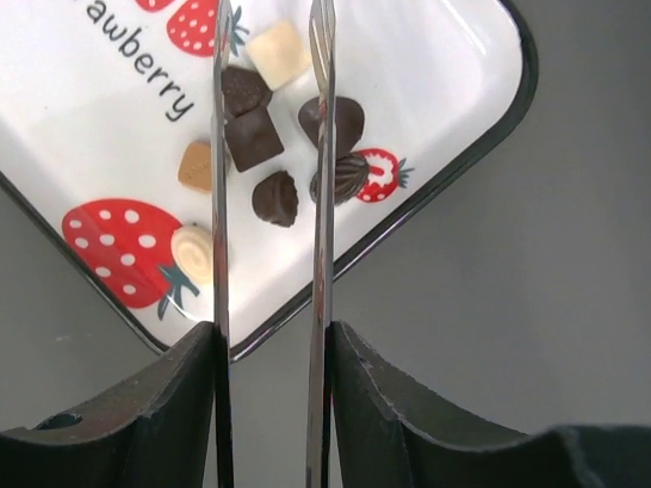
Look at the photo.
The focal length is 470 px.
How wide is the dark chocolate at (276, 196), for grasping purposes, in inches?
That'd be about 1.0 in.
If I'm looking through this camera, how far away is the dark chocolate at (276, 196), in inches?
The depth is 9.7 in.
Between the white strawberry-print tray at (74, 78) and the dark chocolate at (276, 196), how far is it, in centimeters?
About 13.3 cm.
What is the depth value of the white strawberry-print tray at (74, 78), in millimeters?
259 mm.
